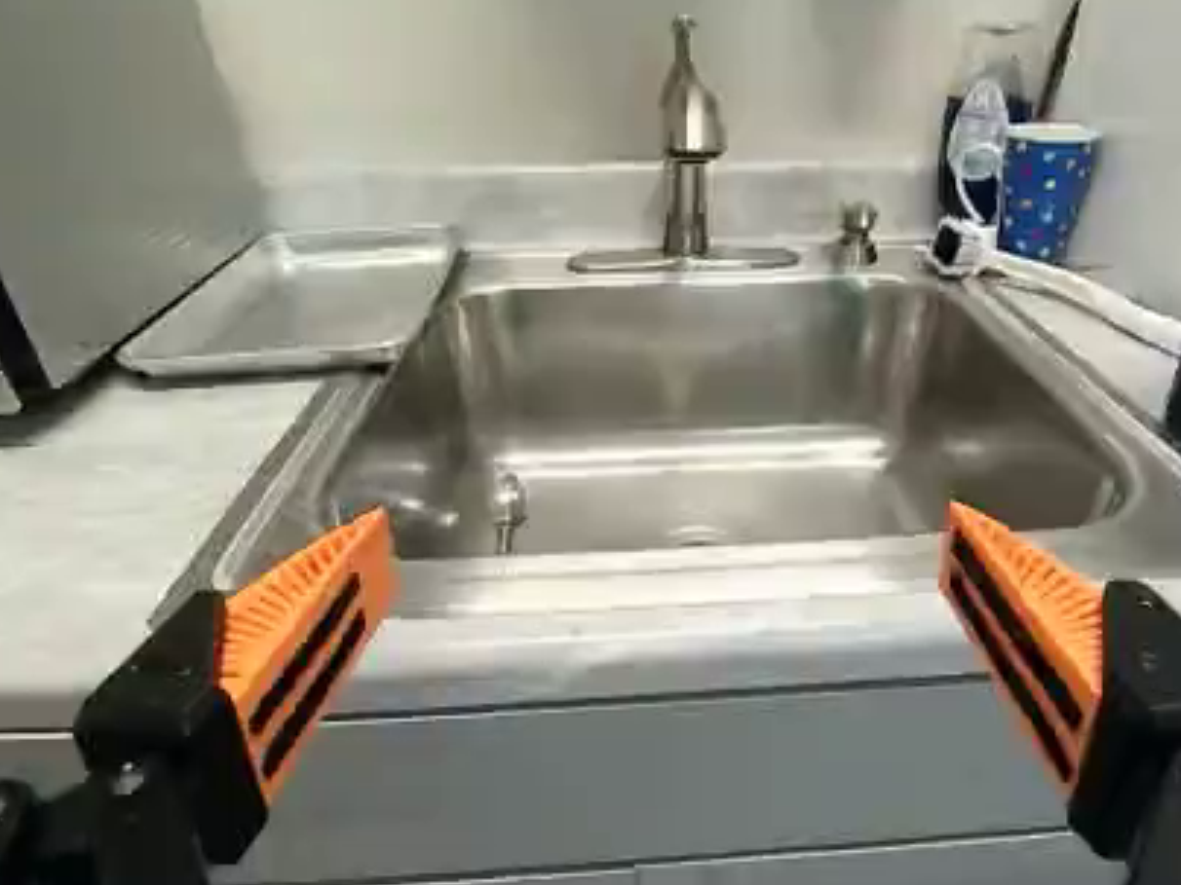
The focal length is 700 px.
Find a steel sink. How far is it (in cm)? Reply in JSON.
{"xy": [708, 404], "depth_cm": 80.4}
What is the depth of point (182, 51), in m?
0.669
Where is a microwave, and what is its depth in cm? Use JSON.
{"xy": [54, 165], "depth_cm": 50.7}
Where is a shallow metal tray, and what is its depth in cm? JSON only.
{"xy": [293, 305], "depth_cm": 69.2}
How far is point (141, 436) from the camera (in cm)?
50.4
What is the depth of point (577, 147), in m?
0.834
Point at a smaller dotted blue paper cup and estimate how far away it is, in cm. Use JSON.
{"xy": [1042, 191], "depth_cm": 70.6}
